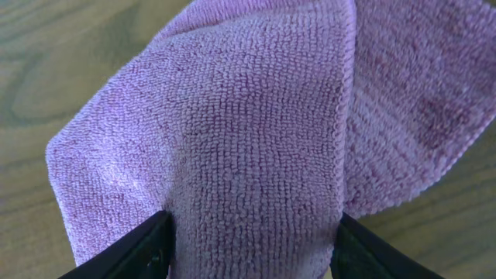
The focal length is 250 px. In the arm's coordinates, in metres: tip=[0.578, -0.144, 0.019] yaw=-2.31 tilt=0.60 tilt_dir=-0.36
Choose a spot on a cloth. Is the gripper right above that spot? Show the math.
Cloth: pixel (293, 109)
Going straight down, the gripper lands at: (245, 230)
Gap right in the image ≈ 0.019 m
Gap up in the image ≈ 0.043 m
Image right, in the arm's axes = (cos(yaw), sin(yaw)) = (cos(-2.31), sin(-2.31)) = (-0.674, -0.739)
Image up, in the arm's axes = (-sin(yaw), cos(yaw)) = (0.739, -0.674)
Move = gap right × image right + gap up × image up = 0.019 × (-0.674, -0.739) + 0.043 × (0.739, -0.674) = (0.019, -0.043) m
Goal = tip + move = (0.578, -0.144) + (0.019, -0.043) = (0.597, -0.187) m
Distance to move = √(0.019² + (-0.043)²) = 0.047 m
Lined up (within 0.02 m)? 0.047 ≥ 0.02, so no
